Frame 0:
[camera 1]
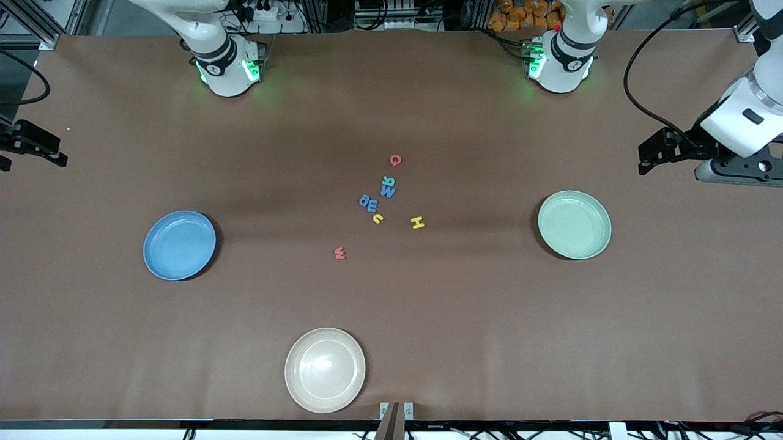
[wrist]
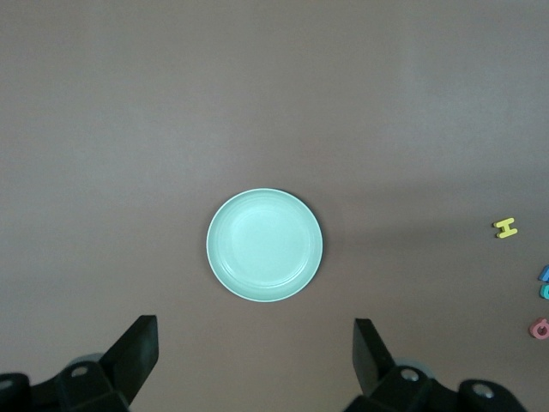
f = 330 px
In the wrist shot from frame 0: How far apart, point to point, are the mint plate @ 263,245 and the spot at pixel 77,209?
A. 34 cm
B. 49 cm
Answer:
A
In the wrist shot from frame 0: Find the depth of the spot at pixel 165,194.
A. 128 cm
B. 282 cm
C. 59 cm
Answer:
C
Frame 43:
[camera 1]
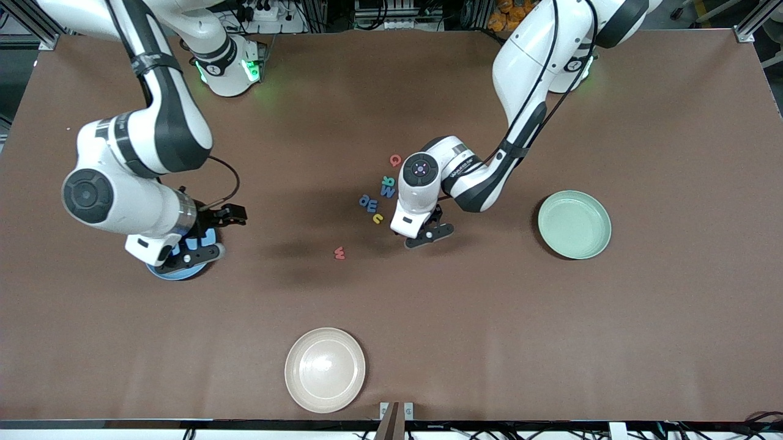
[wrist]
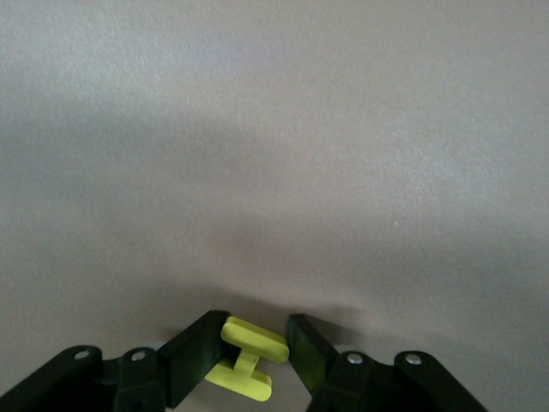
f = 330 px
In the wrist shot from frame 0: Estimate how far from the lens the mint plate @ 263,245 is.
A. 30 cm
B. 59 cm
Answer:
B
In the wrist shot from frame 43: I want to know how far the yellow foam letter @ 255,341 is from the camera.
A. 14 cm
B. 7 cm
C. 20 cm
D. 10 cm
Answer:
A
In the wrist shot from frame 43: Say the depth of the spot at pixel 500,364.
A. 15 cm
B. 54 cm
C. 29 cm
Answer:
A
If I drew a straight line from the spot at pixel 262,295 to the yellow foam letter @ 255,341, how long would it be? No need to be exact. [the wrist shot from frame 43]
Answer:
2 cm
